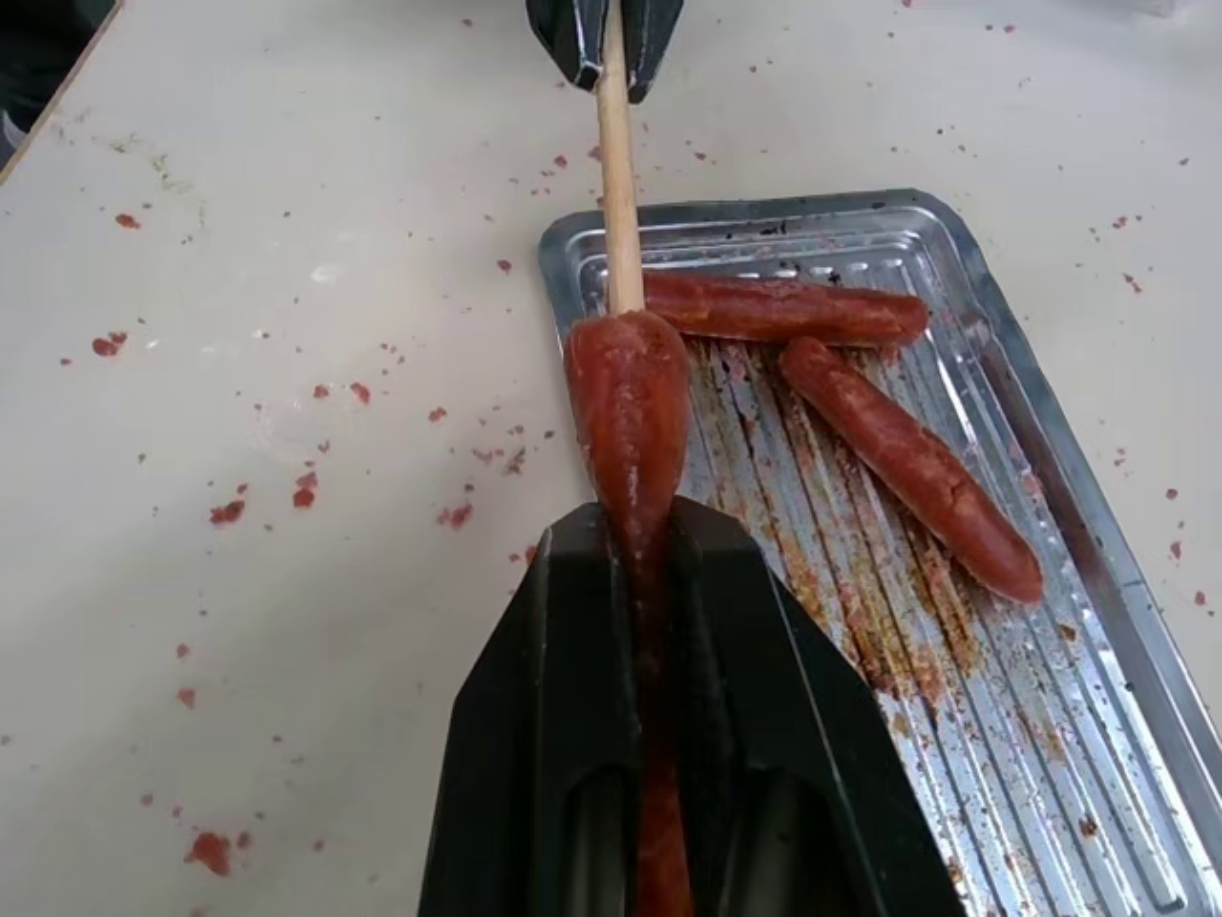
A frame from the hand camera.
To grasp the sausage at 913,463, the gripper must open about 2 centimetres.
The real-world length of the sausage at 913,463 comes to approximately 9 centimetres.
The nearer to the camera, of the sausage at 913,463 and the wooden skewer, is the wooden skewer.
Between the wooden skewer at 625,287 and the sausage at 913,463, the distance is 12 centimetres.
